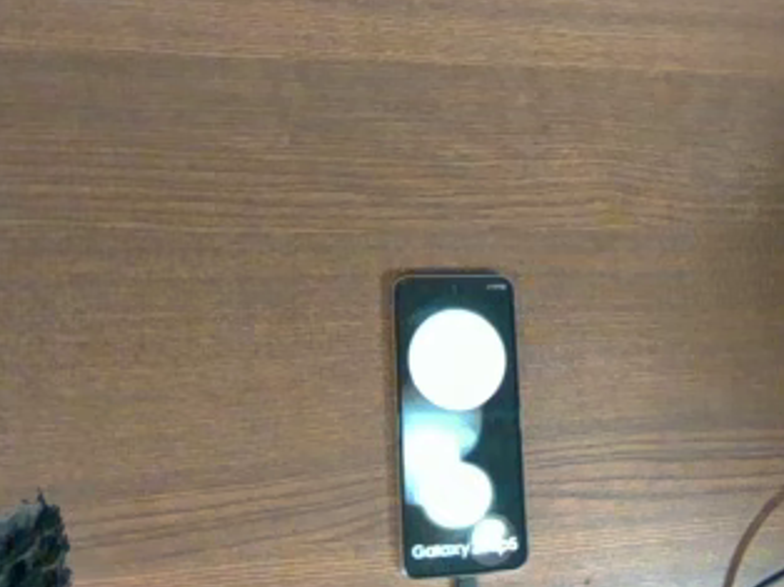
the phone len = 166 mm
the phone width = 69 mm
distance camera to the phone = 449 mm
